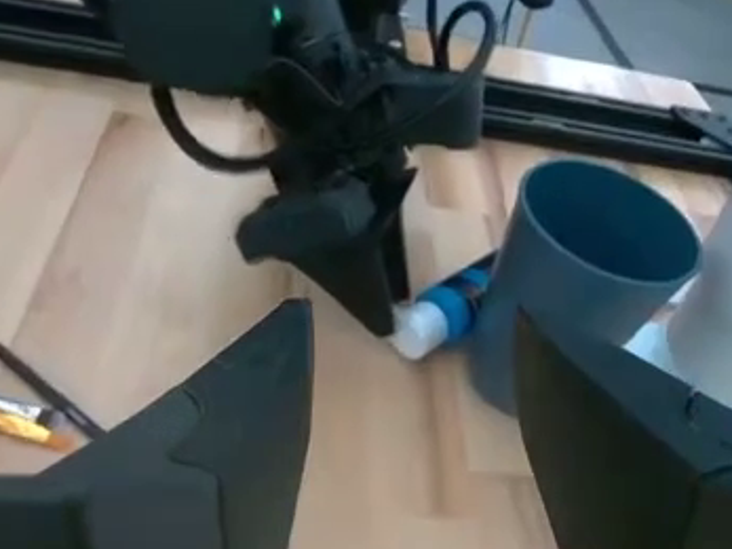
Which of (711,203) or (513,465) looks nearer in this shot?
(513,465)

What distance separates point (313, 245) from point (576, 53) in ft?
9.312

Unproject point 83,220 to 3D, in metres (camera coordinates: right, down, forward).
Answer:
(-0.169, -0.032, 0.406)

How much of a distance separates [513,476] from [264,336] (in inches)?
11.36

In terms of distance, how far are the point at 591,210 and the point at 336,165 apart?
130 millimetres

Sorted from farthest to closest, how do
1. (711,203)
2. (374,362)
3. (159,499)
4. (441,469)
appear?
1. (711,203)
2. (374,362)
3. (441,469)
4. (159,499)

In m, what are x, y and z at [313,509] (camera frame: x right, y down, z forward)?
(-0.024, 0.106, 0.313)

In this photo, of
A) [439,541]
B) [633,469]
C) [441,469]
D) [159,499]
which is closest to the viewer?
[159,499]

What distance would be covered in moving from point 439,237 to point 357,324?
0.342 feet

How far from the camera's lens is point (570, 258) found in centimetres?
28.4

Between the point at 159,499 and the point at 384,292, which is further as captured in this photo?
the point at 384,292

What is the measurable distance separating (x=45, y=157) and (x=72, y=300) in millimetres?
127

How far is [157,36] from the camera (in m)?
0.251

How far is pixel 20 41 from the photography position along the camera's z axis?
0.496 metres

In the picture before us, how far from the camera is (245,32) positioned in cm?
24.6

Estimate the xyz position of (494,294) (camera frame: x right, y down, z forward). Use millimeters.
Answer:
(64, 10, 340)

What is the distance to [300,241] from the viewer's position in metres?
0.288

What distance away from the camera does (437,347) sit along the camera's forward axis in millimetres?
397

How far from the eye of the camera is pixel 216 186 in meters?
0.453

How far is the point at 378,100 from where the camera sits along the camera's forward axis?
1.062 ft

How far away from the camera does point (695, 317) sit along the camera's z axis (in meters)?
0.354

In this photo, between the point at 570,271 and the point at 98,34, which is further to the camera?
the point at 98,34

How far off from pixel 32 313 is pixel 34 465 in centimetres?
8.8
